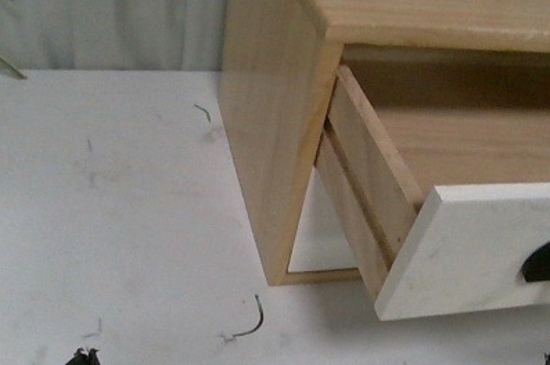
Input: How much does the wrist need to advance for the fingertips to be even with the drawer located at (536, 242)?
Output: Roughly 12.3 cm
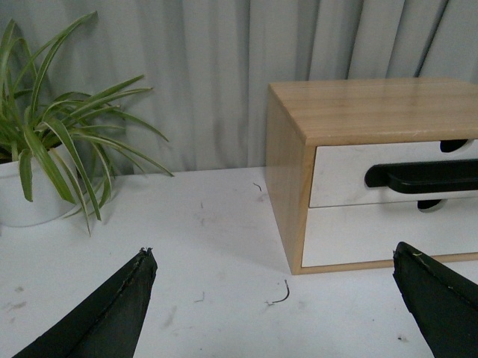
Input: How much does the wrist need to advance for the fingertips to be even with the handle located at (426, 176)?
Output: Roughly 20.4 cm
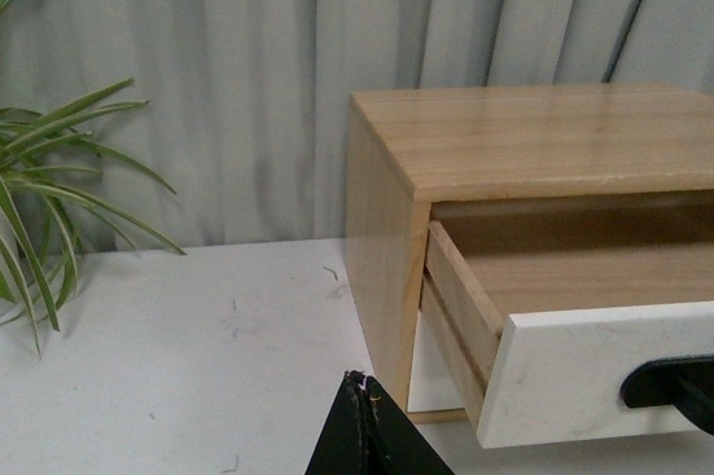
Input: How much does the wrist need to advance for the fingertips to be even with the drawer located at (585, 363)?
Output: Roughly 9.6 cm
